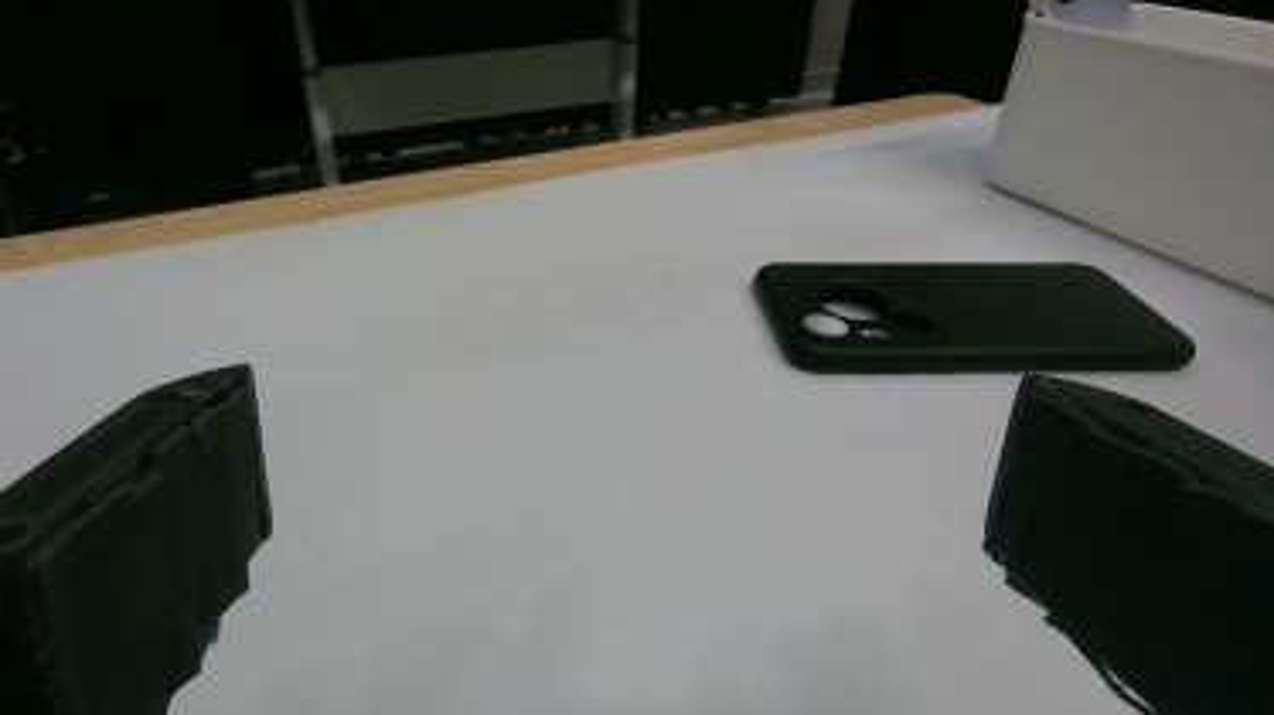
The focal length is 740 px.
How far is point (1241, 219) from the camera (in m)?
0.336
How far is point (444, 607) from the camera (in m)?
0.202
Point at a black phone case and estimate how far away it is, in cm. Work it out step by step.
Position in the image: (866, 318)
Edges: (771, 318), (1163, 318)
Apparent size = 1163 - 771 = 392 px
Real size ≈ 16.7 cm
Distance from the camera = focal length * real size / apparent size = 740 * 16.7 / 392 = 31.5 cm
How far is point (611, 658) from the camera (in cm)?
19.0
